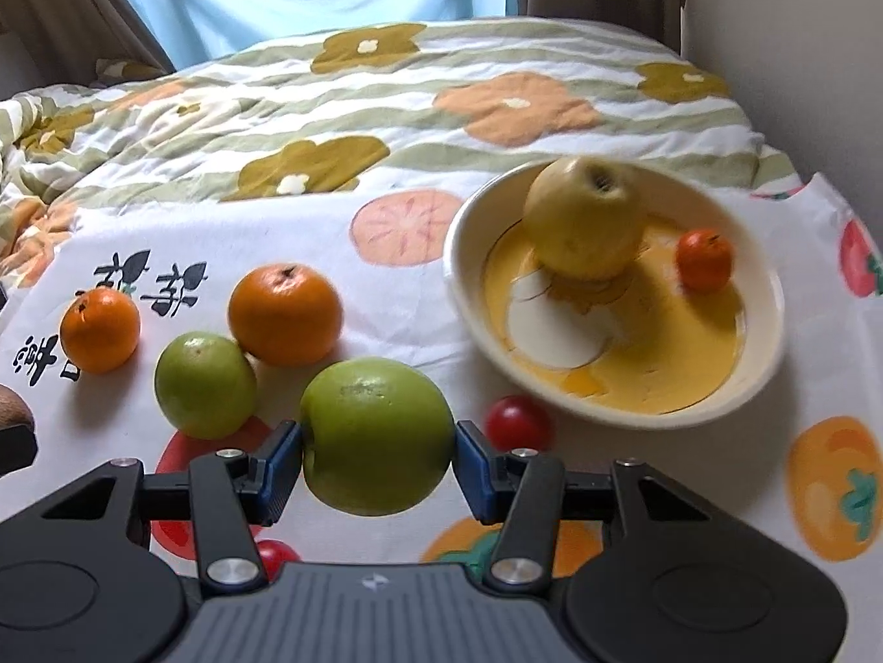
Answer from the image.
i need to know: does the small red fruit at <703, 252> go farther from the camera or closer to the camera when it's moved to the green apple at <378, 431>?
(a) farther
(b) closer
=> b
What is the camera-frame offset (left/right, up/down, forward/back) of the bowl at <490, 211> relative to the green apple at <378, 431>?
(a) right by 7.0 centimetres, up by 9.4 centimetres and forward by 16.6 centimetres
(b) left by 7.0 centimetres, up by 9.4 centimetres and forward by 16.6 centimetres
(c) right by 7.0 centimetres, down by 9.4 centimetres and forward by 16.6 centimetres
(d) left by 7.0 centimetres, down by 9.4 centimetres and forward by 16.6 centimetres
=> a
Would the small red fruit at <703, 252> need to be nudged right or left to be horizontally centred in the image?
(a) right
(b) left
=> b
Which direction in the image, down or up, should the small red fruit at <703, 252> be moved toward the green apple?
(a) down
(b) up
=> a
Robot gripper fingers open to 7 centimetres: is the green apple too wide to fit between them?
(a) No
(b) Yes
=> a
